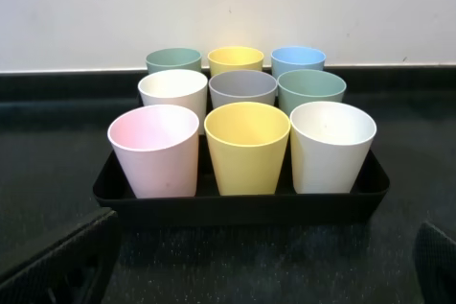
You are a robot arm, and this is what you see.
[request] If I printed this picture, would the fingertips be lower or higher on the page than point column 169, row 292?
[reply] Higher
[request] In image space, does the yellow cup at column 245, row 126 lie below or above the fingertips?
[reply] Above
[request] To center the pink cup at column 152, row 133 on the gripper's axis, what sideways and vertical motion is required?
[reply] Left 108 mm and down 57 mm
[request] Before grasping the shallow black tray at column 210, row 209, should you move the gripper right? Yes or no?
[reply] No
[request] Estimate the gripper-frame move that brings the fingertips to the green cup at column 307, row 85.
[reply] Right 52 mm, down 44 mm and forward 319 mm
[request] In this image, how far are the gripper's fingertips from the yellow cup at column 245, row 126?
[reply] 224 mm
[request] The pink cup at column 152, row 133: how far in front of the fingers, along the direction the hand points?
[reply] 194 mm
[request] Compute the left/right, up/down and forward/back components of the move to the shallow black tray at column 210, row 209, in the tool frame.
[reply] Left 46 mm, down 107 mm and forward 146 mm
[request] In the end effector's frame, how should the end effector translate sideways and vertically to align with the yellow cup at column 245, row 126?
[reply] Left 19 mm and down 56 mm
